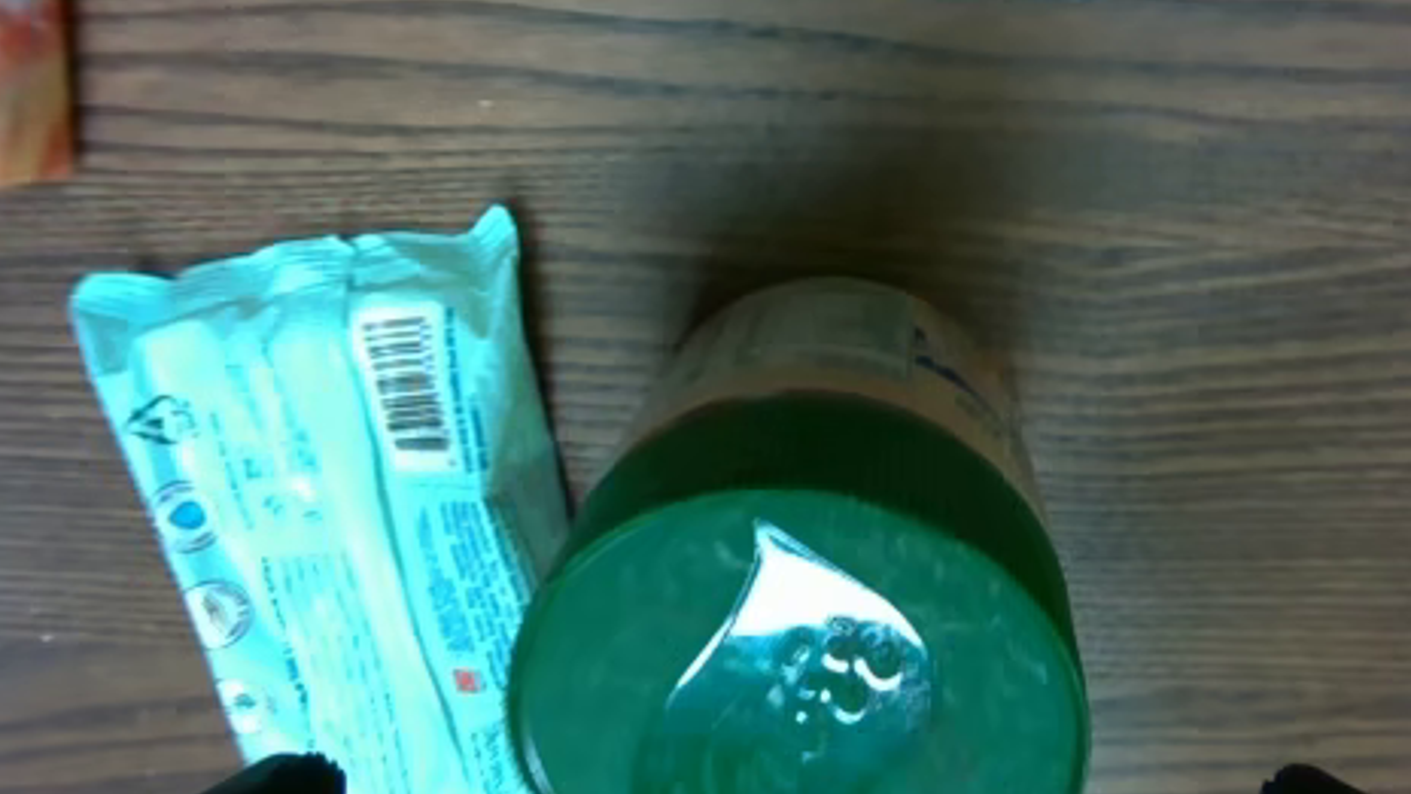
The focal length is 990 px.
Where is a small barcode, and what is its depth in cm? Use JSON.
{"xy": [399, 345], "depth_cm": 16.9}
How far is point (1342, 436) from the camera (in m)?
0.176
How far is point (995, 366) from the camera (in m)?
0.177
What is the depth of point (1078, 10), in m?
0.152
